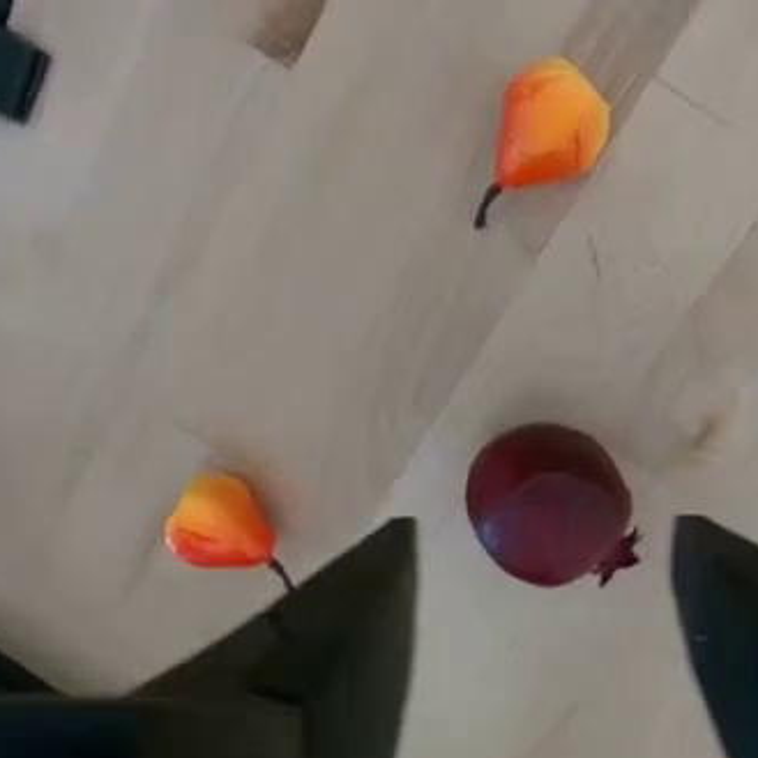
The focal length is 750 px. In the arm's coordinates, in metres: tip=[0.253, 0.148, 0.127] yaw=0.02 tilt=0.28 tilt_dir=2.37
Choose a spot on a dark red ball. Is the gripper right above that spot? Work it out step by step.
Dark red ball: pixel (551, 501)
Spot straight below the gripper: (584, 412)
Offset right in the picture ≈ -0.006 m
Offset up in the picture ≈ -0.020 m
Picture right, in the arm's axes = (cos(yaw), sin(yaw)) = (cos(0.02), sin(0.02)) = (1.000, 0.020)
Picture up, in the arm's axes = (-sin(yaw), cos(yaw)) = (-0.020, 1.000)
Move = offset right × picture right + offset up × picture up = -0.006 × (1.000, 0.020) + (-0.020) × (-0.020, 1.000) = (-0.006, -0.020) m
New position = tip + move = (0.253, 0.148) + (-0.006, -0.020) = (0.247, 0.128) m
Length of the move = √((-0.006)² + (-0.020)²) = 0.021 m
Lined up (within 0.02 m)? 0.021 ≥ 0.02, so no
